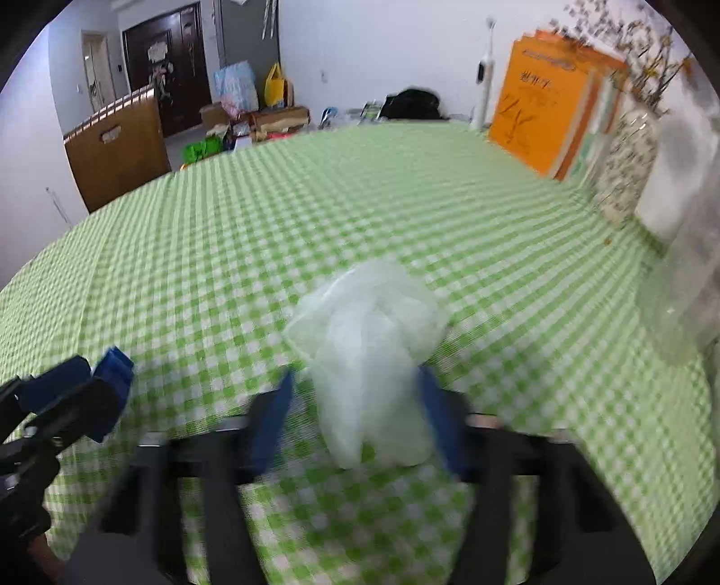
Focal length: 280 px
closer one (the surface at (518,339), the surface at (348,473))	The surface at (348,473).
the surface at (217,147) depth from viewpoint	177.6 cm.
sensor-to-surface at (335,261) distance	18.8 cm.
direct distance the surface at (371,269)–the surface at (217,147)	232.9 cm.
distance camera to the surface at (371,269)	13.3 cm.
